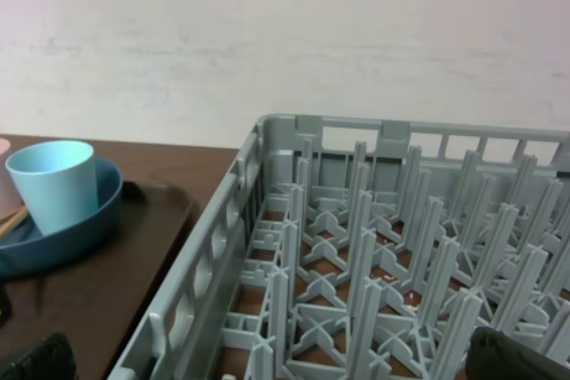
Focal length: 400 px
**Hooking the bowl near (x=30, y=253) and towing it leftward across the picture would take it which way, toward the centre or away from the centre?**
away from the centre

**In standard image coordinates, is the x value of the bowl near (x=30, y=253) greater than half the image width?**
no

